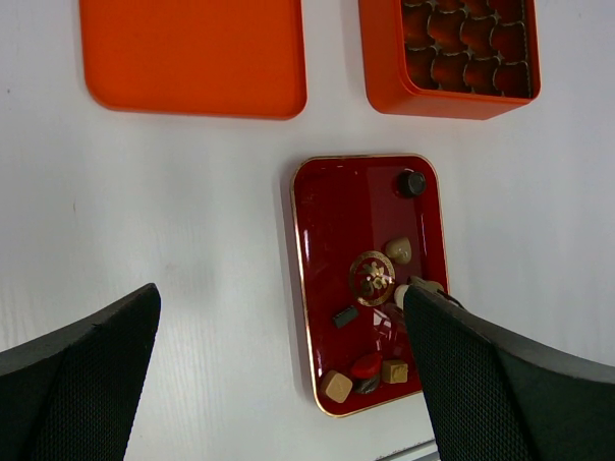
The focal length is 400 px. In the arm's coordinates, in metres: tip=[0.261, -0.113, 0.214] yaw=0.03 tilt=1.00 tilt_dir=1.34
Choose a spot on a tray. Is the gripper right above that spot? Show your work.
Tray: pixel (351, 209)
Where the gripper would land: (192, 284)
Error right in the picture ≈ 0.151 m
Error up in the picture ≈ 0.071 m
Picture right, in the arm's axes = (cos(yaw), sin(yaw)) = (cos(0.03), sin(0.03)) = (1.000, 0.030)
Picture up, in the arm's axes = (-sin(yaw), cos(yaw)) = (-0.030, 1.000)
Move = error right × picture right + error up × picture up = 0.151 × (1.000, 0.030) + 0.071 × (-0.030, 1.000) = (0.149, 0.076) m
Goal = tip + move = (0.261, -0.113) + (0.149, 0.076) = (0.410, -0.037) m
Distance to move = √(0.149² + 0.076²) = 0.167 m
Lined up (within 0.02 m)? 0.167 ≥ 0.02, so no
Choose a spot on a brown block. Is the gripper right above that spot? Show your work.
Brown block: pixel (394, 368)
Where the gripper would land: (192, 284)
Error right in the picture ≈ 0.195 m
Error up in the picture ≈ -0.085 m
Picture right, in the arm's axes = (cos(yaw), sin(yaw)) = (cos(0.03), sin(0.03)) = (1.000, 0.030)
Picture up, in the arm's axes = (-sin(yaw), cos(yaw)) = (-0.030, 1.000)
Move = error right × picture right + error up × picture up = 0.195 × (1.000, 0.030) + (-0.085) × (-0.030, 1.000) = (0.198, -0.079) m
Goal = tip + move = (0.261, -0.113) + (0.198, -0.079) = (0.459, -0.192) m
Distance to move = √(0.198² + (-0.079)²) = 0.213 m
Lined up (within 0.02 m)? 0.213 ≥ 0.02, so no
